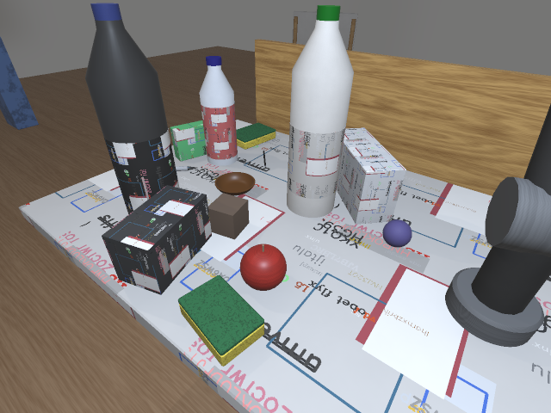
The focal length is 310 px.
The bottle at 318,117 and the ball at 397,233 are 205 mm apart.
The distance between the lens and the bottle at 318,117 is 446 mm.
The distance from the sponge at 254,135 to the box at 159,238 is 466 mm.
The depth at the ball at 397,233 is 464 mm.
Pixel 485,311 has a depth from the camera of 354 mm.
The box at 159,238 sits 378 mm from the camera.
